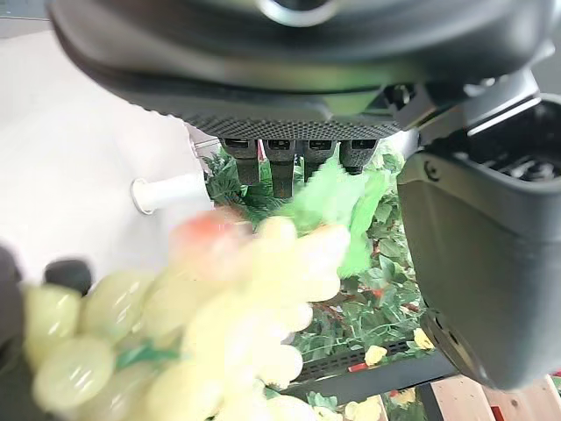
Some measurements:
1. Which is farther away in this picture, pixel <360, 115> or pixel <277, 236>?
pixel <277, 236>
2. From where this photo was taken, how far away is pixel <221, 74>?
5 cm
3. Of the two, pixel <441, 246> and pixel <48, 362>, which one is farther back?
pixel <48, 362>
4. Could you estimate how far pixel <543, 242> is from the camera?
5 cm
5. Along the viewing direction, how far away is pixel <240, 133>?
8 cm
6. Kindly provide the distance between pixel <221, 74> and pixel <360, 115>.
3 cm
